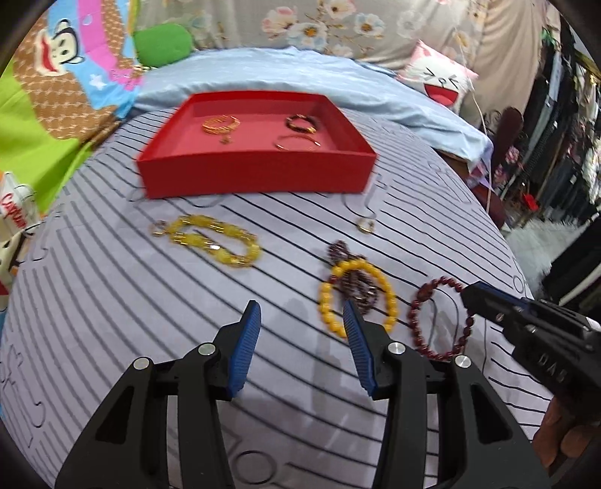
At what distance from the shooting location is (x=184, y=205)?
207mm

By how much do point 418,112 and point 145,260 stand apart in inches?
28.48

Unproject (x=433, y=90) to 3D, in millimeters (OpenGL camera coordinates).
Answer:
(671, 775, -830)

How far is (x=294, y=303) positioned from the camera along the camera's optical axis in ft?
0.53

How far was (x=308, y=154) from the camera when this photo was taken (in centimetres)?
19.8

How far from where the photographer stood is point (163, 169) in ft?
0.59

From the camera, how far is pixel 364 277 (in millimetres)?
177

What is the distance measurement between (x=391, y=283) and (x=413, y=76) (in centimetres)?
122.6

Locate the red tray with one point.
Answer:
[255, 173]

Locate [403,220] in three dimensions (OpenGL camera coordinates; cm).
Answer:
(11.2, 2.6, -23.4)

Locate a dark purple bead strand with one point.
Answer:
[359, 282]

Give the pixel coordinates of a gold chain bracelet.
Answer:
[222, 241]

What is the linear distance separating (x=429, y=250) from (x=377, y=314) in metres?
0.10

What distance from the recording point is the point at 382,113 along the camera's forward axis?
532mm

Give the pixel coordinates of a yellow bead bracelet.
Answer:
(325,301)

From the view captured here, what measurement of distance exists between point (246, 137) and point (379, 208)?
0.21m

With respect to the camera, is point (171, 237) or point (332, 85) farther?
point (332, 85)

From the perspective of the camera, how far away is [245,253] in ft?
0.60

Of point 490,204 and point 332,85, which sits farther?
point 490,204

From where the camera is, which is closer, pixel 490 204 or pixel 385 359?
pixel 385 359

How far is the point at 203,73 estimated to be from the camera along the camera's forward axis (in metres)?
0.49

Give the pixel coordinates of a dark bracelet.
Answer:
(301, 123)

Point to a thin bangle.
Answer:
(297, 143)
